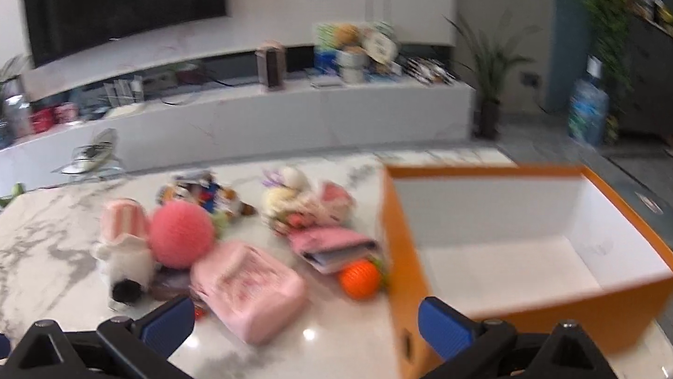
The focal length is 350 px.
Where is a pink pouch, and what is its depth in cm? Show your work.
Position in the image: (255, 293)
Edge pixels: (217, 316), (277, 259)
Span in pixels = √((277 − 217)² + (316 − 259)²) = 83 px
True span ≈ 8.3 cm
Depth = focal length × true span ÷ span in pixels = 350 × 8.3 ÷ 83 = 35.0 cm
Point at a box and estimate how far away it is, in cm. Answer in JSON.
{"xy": [532, 247], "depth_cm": 39.4}
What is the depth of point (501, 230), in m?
0.396
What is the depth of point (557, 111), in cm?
187.1
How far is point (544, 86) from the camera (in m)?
1.798
